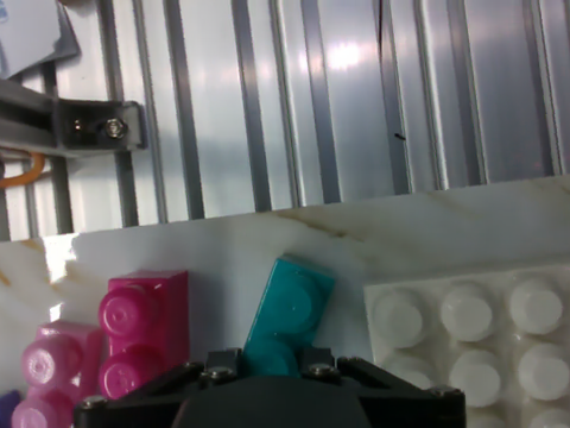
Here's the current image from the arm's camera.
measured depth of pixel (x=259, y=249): 31 cm
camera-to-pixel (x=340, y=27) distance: 31 cm
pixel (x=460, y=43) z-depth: 30 cm
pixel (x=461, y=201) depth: 30 cm
